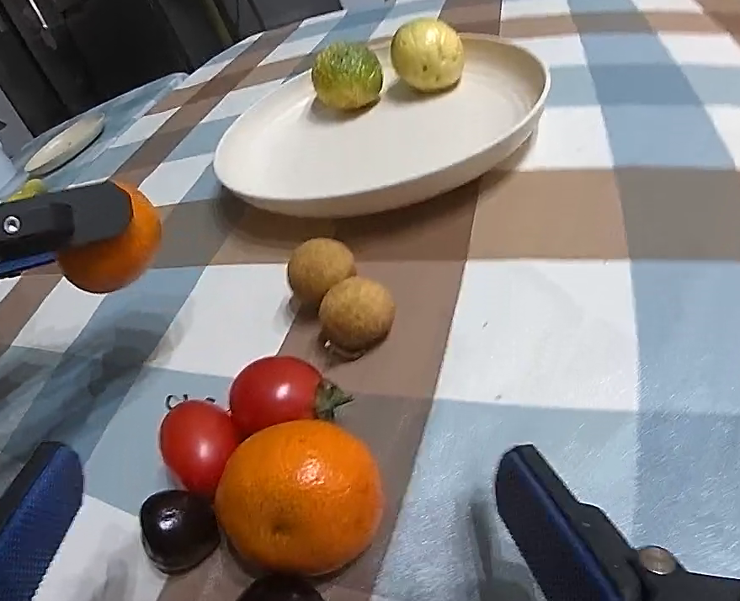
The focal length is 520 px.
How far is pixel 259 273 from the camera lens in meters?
0.238

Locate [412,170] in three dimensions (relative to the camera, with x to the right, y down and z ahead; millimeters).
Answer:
(23, -66, 258)

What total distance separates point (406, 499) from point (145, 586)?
3.51 inches

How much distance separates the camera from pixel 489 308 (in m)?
0.184

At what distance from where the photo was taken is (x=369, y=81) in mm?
312

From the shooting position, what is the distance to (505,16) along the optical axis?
41.5cm

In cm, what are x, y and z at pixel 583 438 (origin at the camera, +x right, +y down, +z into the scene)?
(6.3, 3.9, 13.8)

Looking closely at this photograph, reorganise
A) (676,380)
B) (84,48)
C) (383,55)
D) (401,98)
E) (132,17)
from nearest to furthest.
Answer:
(676,380) → (401,98) → (383,55) → (132,17) → (84,48)

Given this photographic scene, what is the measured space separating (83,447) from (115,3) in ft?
8.179

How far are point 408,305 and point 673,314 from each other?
99 millimetres

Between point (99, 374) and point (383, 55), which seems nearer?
point (99, 374)

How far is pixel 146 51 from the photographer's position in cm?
213.1

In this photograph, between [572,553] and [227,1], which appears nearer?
[572,553]

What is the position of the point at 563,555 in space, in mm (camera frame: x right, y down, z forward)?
(37, 45, 81)

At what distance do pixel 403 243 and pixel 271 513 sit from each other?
0.139 m

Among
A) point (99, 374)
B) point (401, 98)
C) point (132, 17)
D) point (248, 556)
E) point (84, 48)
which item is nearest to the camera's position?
point (248, 556)

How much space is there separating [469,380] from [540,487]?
0.234 feet

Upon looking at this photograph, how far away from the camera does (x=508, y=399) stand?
0.509 feet

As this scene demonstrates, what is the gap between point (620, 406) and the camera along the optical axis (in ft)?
0.464

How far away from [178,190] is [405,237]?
19.5 centimetres

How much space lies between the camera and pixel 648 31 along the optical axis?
0.324m

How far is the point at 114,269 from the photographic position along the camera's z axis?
16.7 centimetres

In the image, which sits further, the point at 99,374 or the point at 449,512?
the point at 99,374
